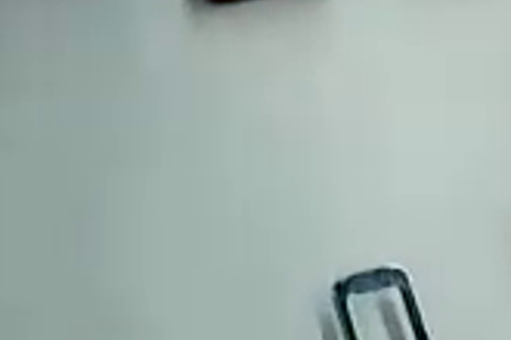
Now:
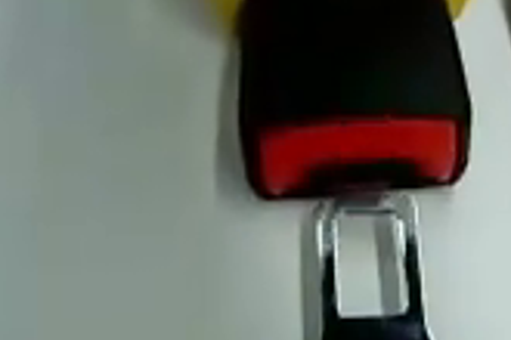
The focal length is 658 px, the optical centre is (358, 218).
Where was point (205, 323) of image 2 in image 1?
[184, 75]
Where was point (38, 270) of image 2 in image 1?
[68, 72]
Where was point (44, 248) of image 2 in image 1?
[71, 60]
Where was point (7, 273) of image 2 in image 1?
[46, 78]
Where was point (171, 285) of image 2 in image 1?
[159, 61]
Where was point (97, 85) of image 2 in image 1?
out of view
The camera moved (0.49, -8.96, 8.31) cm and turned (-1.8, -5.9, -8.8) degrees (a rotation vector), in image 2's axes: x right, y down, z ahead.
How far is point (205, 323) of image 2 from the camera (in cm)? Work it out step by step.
Match in image 1: (184, 75)
Lens distortion: too large to triangulate
Depth by eye ≈ 14.6 cm
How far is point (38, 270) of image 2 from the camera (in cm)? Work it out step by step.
Match in image 1: (68, 72)
Lens distortion: too large to triangulate
Depth by eye ≈ 15.1 cm
